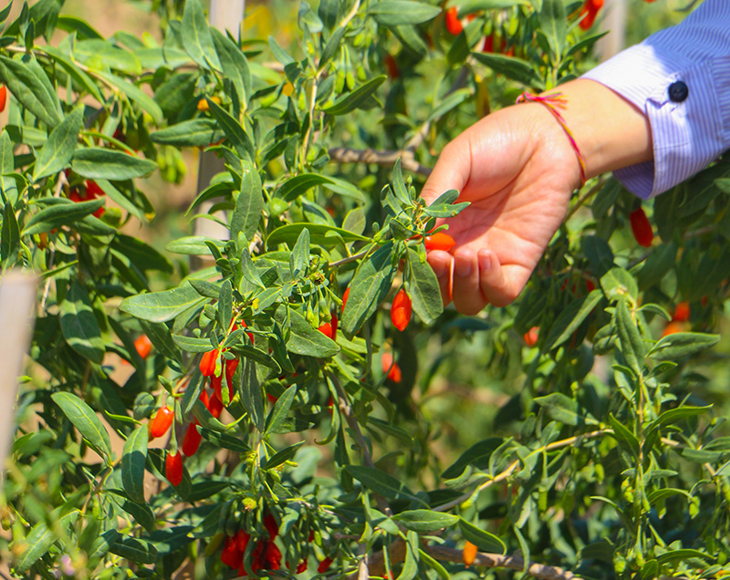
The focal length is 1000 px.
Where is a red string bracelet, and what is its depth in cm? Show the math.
Location: (556, 113)
Endpoints: (526, 90), (585, 183)
Size in pixels = √((585 - 526)² + (183 - 90)²) = 110 px
Physical size ≈ 6.5 cm
Depth = focal length × physical size / size in pixels = 1000 × 6.5 / 110 = 59.1 cm
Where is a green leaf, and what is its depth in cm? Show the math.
Location: (314, 234)
Endpoints: (269, 234), (369, 238)
Size in pixels = √((369 - 269)² + (238 - 234)²) = 100 px
Physical size ≈ 5.0 cm
Depth = focal length × physical size / size in pixels = 1000 × 5.0 / 100 = 50.0 cm
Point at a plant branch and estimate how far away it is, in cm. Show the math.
Location: (516, 465)
Endpoints: (433, 509), (610, 429)
Size in pixels = √((610 - 433)² + (509 - 429)²) = 194 px
Physical size ≈ 10.8 cm
Depth = focal length × physical size / size in pixels = 1000 × 10.8 / 194 = 55.7 cm
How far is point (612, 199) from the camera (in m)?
0.630
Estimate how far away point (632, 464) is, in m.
0.521
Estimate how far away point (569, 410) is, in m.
0.567
